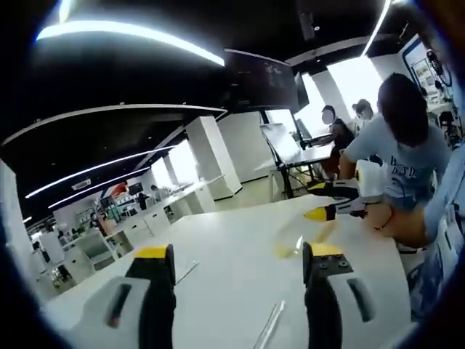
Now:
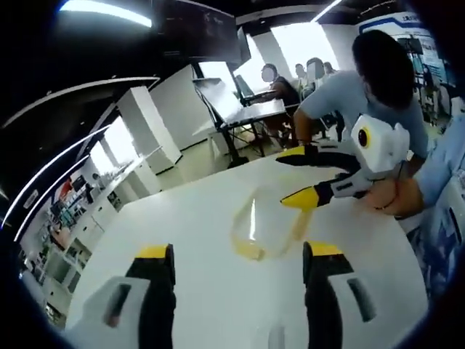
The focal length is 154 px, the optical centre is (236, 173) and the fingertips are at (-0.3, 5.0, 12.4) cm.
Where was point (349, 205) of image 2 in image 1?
[358, 226]
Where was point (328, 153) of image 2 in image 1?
[338, 185]
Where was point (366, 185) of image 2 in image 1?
[360, 207]
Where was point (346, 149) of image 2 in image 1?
[351, 184]
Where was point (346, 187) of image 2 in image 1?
[345, 207]
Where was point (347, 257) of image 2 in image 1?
[347, 258]
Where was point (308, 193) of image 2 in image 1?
[320, 210]
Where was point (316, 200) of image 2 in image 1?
[325, 215]
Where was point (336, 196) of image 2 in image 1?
[338, 213]
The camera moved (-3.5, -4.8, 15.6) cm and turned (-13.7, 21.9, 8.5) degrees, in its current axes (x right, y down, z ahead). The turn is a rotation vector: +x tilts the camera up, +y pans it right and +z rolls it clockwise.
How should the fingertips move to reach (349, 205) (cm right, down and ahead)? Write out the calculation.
Same point in image 1: (358, 226)
Lens distortion: too large to triangulate
Depth by eye ~ 24.8 cm
Right of the camera ~ 23.1 cm
Down from the camera ~ 6.5 cm
From the fingertips = (right, down, depth) - fingertips = (23.1, 6.5, 24.8) - (-0.3, 5.0, 12.4) = (23.4, 1.5, 12.4) cm
Between the fingers? no
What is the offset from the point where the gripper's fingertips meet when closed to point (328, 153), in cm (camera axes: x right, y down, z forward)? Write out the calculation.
Same point in image 1: (338, 185)
Lens distortion: too large to triangulate
Depth by eye ~ 20.3 cm
Right of the camera ~ 14.1 cm
Down from the camera ~ -3.0 cm
From the fingertips = (right, down, depth) - fingertips = (14.1, -3.0, 20.3) - (-0.3, 5.0, 12.4) = (14.4, -8.0, 7.9) cm
Between the fingers? no
